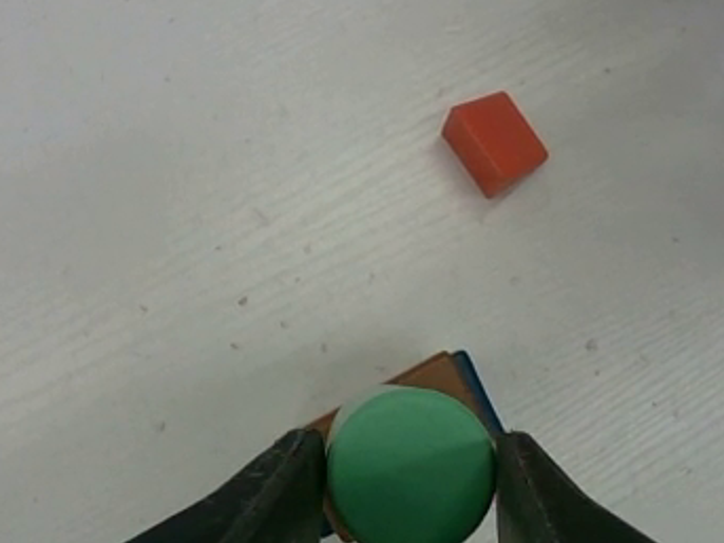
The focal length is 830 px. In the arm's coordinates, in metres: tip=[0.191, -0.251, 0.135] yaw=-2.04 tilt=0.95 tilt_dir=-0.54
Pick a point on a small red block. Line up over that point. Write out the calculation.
Small red block: at (486, 134)
Where the gripper would land: (400, 488)
Error right in the picture ≈ 0.033 m
Error up in the picture ≈ 0.108 m
Picture right, in the arm's axes = (cos(yaw), sin(yaw)) = (cos(-2.04), sin(-2.04)) = (-0.452, -0.892)
Picture up, in the arm's axes = (-sin(yaw), cos(yaw)) = (0.892, -0.452)
Move = error right · picture right + error up · picture up = 0.033 · (-0.452, -0.892) + 0.108 · (0.892, -0.452) = (0.081, -0.078) m
New position = tip + move = (0.191, -0.251) + (0.081, -0.078) = (0.272, -0.329) m
Length of the move = √(0.081² + (-0.078)²) = 0.112 m
Lined up before the move (within 0.02 m)? 0.112 ≥ 0.02, so no
